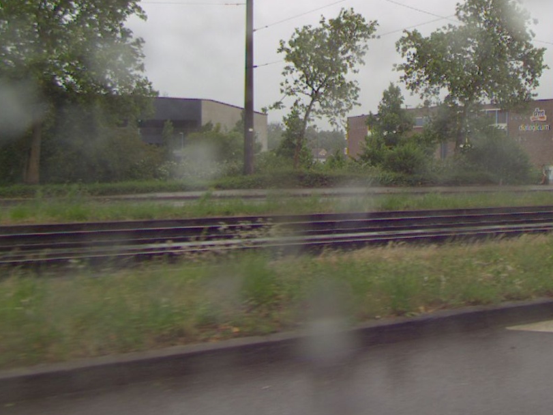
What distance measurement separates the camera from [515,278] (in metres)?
6.48

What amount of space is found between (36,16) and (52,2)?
200cm

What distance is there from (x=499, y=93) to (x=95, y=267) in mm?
33206

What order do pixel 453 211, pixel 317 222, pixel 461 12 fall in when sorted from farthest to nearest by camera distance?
pixel 461 12
pixel 453 211
pixel 317 222

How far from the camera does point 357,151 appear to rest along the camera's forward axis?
140 ft

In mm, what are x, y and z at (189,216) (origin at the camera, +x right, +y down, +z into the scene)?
(-1675, 159, 13410)

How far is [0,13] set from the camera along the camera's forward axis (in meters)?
26.8

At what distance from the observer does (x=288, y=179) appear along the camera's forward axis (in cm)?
3340

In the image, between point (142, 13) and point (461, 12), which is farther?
point (461, 12)

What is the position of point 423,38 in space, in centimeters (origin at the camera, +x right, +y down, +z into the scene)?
(851, -939, 3770)

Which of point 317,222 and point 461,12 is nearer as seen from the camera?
point 317,222

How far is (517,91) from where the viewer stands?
37911 mm

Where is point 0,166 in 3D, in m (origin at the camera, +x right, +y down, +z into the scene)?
(-13.93, -2.06, 35.65)

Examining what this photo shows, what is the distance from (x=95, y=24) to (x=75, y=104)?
3.72m

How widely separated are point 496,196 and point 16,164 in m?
23.9

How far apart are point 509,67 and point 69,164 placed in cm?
2547

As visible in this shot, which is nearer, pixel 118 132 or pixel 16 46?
pixel 16 46

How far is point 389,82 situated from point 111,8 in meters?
23.7

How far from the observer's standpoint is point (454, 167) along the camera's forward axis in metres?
38.2

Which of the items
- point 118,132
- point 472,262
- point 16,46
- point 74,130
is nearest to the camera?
point 472,262

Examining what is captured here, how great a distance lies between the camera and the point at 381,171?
35.9 m

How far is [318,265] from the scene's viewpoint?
7.06 meters

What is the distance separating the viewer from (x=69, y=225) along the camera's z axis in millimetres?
12473
